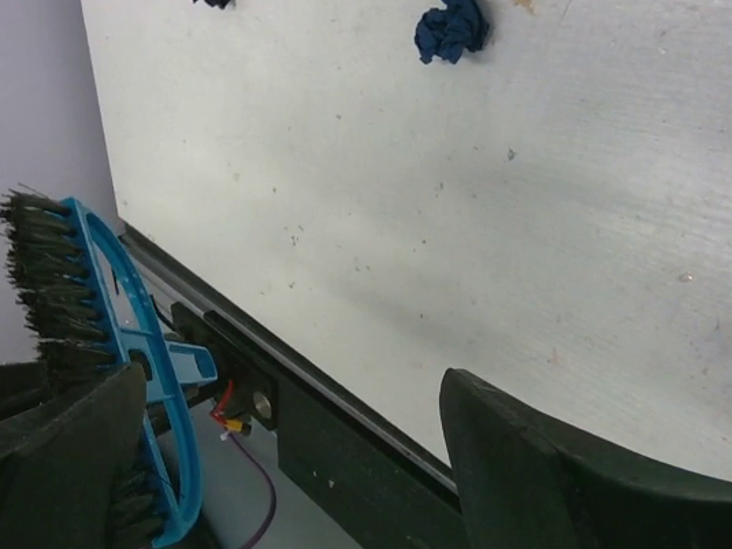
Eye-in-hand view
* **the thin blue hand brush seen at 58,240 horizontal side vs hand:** left
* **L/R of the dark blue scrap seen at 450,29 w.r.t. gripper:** right
